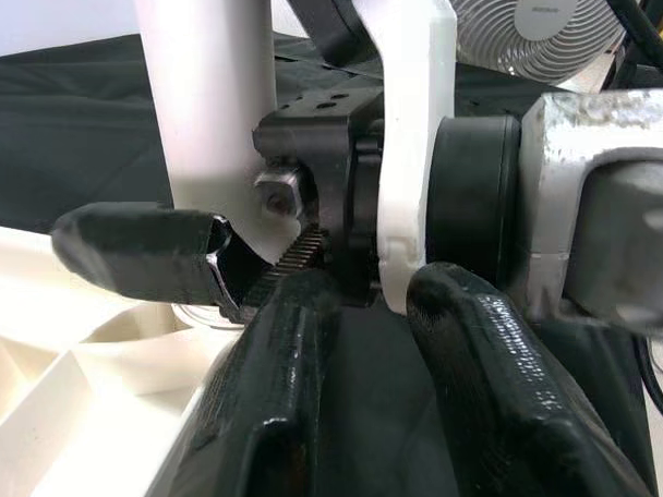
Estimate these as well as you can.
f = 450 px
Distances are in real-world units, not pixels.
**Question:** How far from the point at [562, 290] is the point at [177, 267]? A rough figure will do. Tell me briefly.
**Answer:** About 0.09 m apart.

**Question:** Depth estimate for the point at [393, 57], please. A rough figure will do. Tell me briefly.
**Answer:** I'd estimate 0.09 m.

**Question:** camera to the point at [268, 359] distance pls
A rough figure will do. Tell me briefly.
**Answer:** Its depth is about 0.06 m.

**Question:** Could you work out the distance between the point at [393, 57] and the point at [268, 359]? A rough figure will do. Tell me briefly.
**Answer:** About 0.06 m apart.

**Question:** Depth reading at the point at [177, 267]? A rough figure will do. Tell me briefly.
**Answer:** Looks like 0.10 m.

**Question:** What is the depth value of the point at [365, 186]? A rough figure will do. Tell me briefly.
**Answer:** It's about 0.10 m away.

